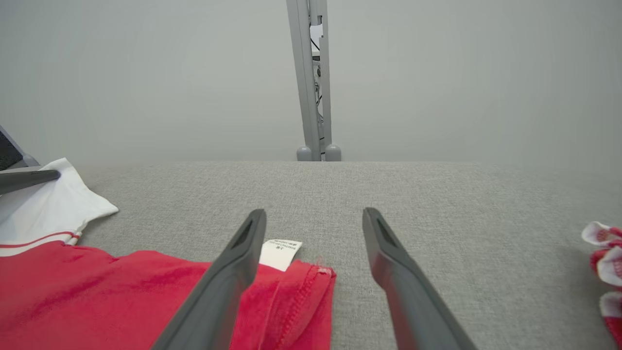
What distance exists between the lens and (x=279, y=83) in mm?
525

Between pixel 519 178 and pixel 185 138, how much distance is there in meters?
0.71

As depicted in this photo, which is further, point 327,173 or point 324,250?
point 327,173

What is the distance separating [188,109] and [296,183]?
47.3 centimetres

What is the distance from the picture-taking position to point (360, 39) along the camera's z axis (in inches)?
17.82

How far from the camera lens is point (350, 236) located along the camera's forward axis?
0.658ft

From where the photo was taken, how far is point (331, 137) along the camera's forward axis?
0.59 m

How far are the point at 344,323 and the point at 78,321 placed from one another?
6.72 inches

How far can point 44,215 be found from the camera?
23.8 centimetres

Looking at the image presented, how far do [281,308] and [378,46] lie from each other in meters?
0.50

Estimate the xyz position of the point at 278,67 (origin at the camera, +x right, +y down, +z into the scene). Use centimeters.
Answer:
(-6.6, -26.6, 50.3)

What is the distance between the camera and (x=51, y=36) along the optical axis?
529mm

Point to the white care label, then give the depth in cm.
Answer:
(281, 253), 17.6 cm

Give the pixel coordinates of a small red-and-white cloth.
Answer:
[604, 262]

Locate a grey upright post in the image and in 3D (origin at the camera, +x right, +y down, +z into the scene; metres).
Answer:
[309, 82], at (-0.001, -0.240, 0.518)

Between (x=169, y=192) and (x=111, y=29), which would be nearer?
(x=169, y=192)

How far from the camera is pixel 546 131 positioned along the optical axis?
0.49 metres

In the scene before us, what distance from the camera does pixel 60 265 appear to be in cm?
18.3

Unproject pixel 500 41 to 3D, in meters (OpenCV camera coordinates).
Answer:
(0.343, -0.273, 0.413)

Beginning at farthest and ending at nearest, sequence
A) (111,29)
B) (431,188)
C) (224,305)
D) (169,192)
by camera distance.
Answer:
1. (111,29)
2. (169,192)
3. (431,188)
4. (224,305)
